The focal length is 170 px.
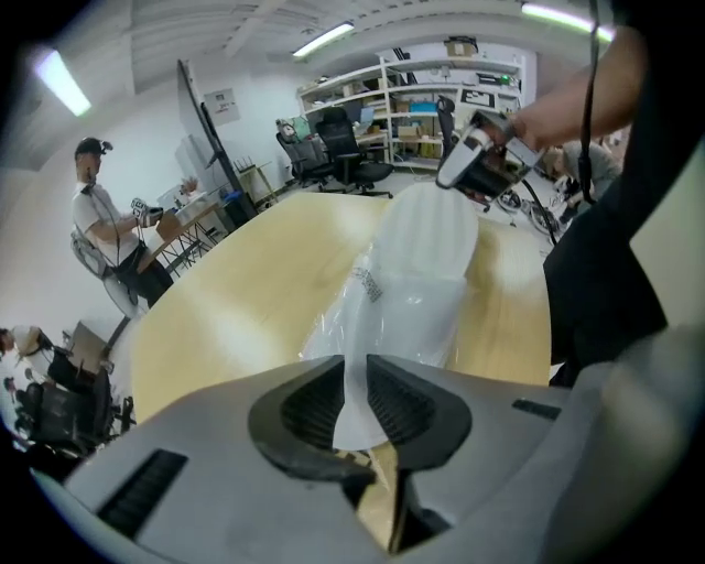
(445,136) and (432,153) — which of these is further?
(432,153)

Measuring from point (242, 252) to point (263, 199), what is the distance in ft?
10.381

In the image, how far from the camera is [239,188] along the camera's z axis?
1.376 meters

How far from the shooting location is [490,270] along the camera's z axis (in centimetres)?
17.3

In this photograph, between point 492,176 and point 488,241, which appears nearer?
point 492,176

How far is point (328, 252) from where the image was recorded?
24.7cm

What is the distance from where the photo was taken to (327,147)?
144.5 cm

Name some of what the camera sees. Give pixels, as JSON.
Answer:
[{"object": "clear plastic bag", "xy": [329, 331]}]

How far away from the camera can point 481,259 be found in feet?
0.615

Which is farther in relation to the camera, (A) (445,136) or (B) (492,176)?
(A) (445,136)

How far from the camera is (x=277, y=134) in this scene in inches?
62.82

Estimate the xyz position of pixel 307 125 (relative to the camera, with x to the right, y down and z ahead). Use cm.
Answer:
(-59.9, -198.9, 168.5)

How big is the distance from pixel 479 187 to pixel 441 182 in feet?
0.224

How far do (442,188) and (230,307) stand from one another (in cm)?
34.1

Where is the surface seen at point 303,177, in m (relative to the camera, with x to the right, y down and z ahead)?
(-0.625, -1.235, 1.850)

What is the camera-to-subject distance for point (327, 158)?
6.839ft

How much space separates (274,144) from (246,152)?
0.630 m

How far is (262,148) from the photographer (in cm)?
235.5
